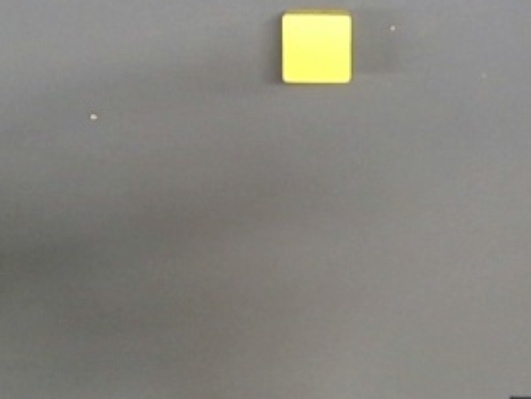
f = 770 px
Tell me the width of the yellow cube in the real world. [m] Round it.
~0.05 m.

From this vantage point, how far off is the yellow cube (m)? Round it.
~0.55 m.

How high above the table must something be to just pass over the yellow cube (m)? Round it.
~0.05 m.

